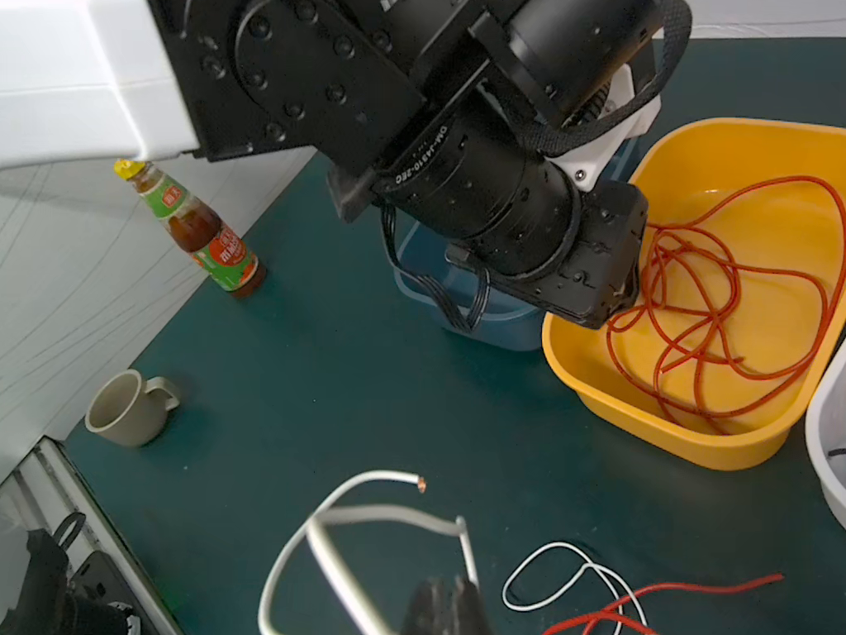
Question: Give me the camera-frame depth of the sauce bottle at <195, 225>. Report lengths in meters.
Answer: 0.597

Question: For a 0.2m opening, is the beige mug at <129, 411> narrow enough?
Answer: yes

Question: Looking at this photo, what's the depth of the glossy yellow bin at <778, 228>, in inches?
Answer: 17.3

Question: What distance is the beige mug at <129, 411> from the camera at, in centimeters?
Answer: 55.1

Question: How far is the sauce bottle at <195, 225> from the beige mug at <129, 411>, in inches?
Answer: 7.5

